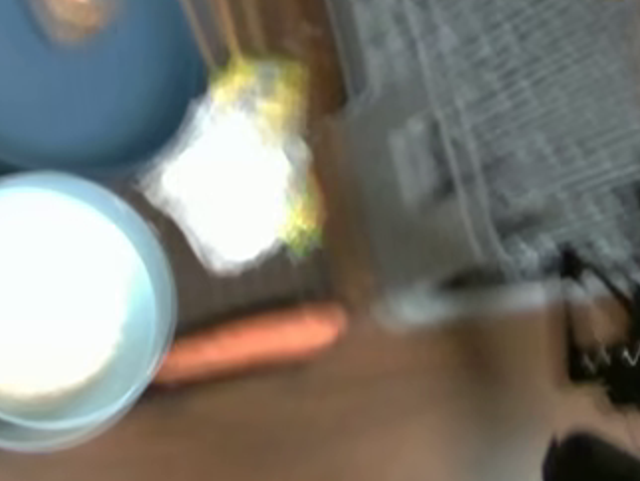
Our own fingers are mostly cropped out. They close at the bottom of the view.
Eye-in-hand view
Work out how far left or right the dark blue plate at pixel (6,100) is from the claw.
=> 134 mm left or so.
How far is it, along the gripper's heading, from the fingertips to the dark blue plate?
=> 285 mm ahead.
